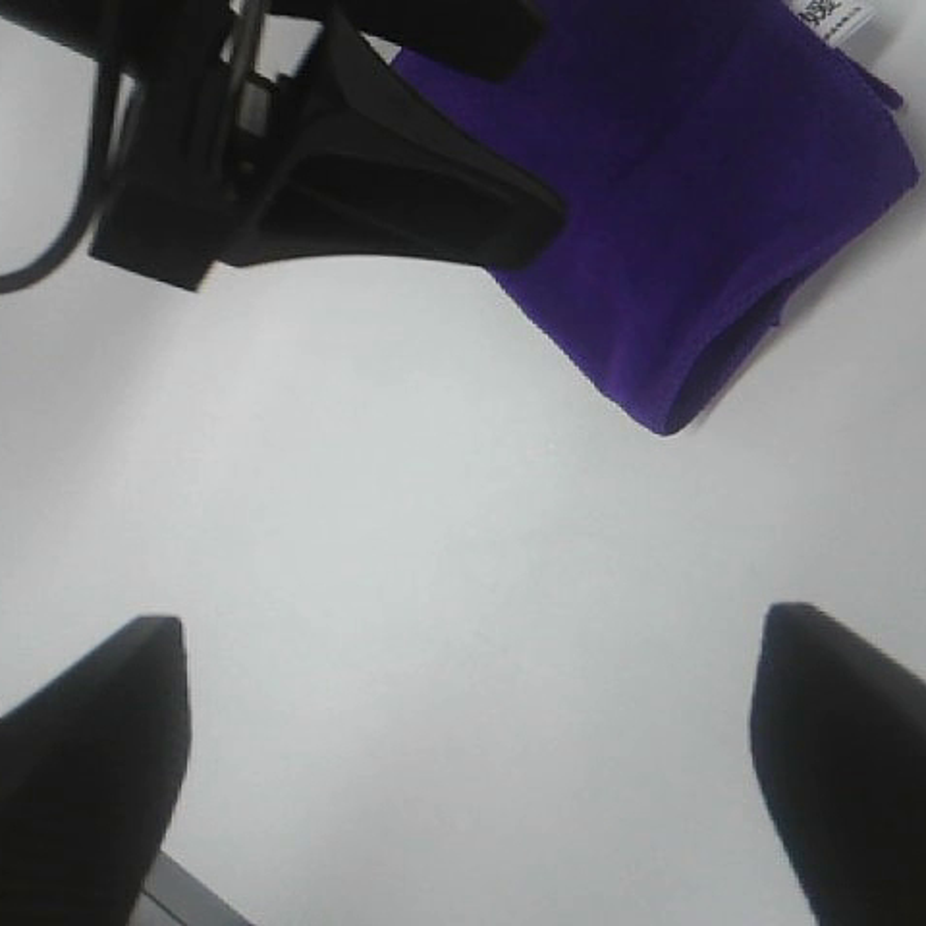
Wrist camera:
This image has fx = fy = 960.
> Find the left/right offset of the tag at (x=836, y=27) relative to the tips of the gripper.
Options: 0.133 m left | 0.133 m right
0.133 m right
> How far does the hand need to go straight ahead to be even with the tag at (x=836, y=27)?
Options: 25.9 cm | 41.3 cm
25.9 cm
